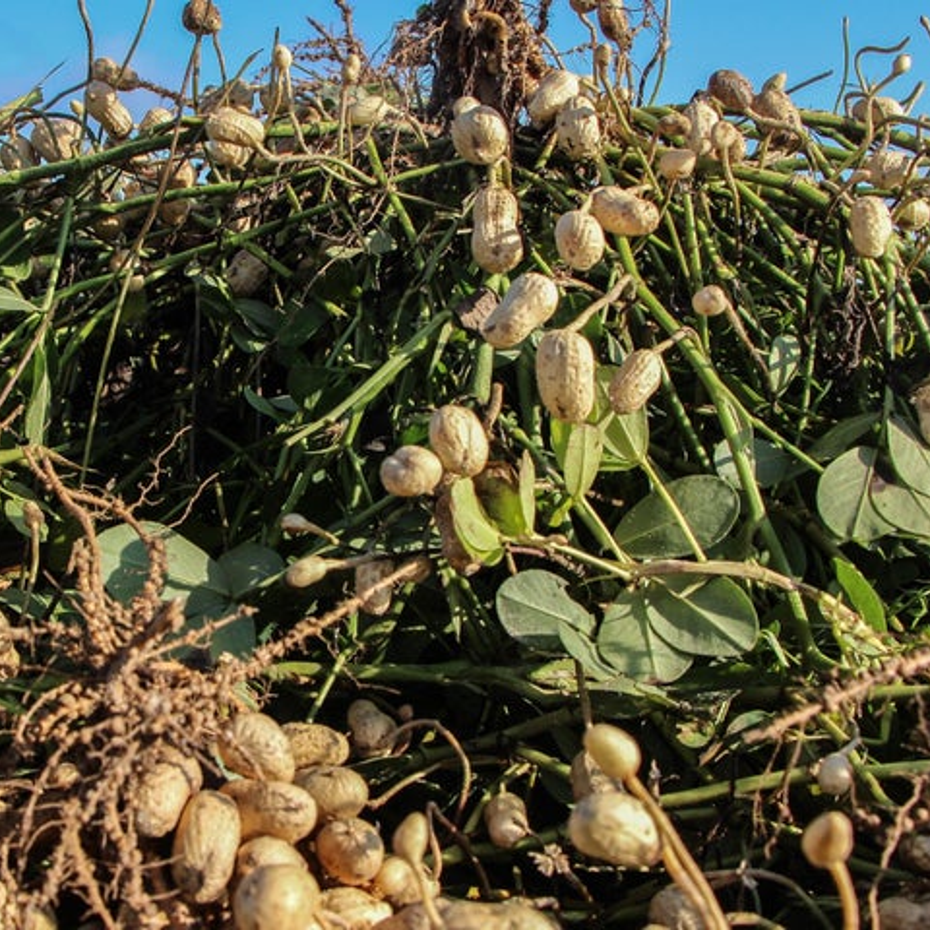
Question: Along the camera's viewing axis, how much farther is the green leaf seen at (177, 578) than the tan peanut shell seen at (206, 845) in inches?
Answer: 3.5

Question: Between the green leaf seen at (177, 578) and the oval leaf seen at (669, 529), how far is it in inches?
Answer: 5.7

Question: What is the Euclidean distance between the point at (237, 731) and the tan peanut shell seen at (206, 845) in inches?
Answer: 1.4

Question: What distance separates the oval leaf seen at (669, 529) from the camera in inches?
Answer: 21.6

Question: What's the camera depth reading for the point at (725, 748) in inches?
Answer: 20.6

